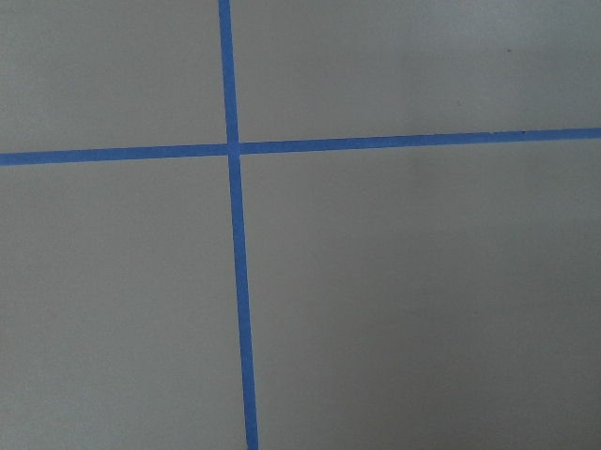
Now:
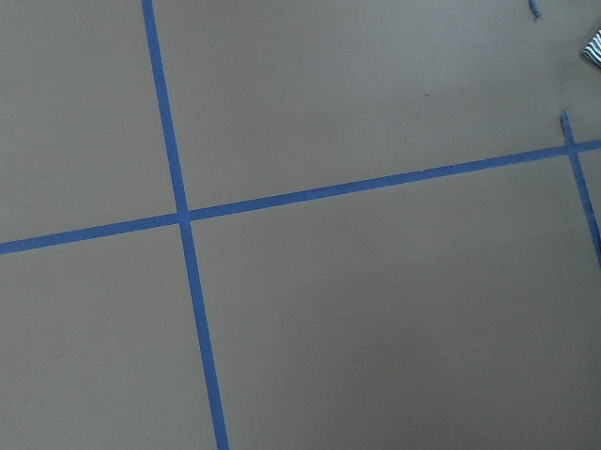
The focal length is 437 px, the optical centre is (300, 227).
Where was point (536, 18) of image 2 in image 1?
out of view
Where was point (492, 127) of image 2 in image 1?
[574, 96]
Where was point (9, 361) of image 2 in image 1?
[41, 275]
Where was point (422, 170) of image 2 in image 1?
[491, 131]
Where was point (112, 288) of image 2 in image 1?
[152, 214]
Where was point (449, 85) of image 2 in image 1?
[534, 43]
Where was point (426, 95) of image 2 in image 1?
[509, 50]
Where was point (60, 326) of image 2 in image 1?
[95, 246]
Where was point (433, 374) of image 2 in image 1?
[471, 346]
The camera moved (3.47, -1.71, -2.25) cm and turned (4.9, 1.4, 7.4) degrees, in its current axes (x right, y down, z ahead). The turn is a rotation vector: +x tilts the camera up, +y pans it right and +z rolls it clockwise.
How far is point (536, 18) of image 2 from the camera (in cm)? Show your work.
Match in image 1: out of view, so can't triangulate
Estimated depth ≈ 47.2 cm
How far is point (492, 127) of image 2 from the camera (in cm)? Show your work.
Match in image 1: (574, 96)
Lens distortion: small
With the camera's turn undone = (574, 96) rotated by (-4.9, -1.4, -7.4) degrees = (537, 105)
Parallax in x = 537 - 492 = 45 px
Pixels from centre = 537 - 300 = 237 px
Depth = (focal length · move right - pixels from centre · move ahead) / parallax = (437 · 3.47 - 237 · (-2.25)) / 45 = (1516.39 - (-533.25)) / 45 = 2049.64 / 45 = 45.5 cm
